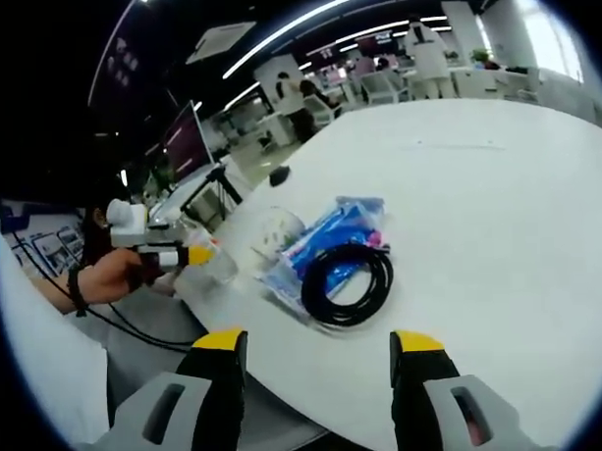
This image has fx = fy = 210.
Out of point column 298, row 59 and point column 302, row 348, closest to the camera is point column 302, row 348.
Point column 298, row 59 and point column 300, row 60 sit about 6 cm from each other.
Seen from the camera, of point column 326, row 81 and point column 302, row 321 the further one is point column 326, row 81.
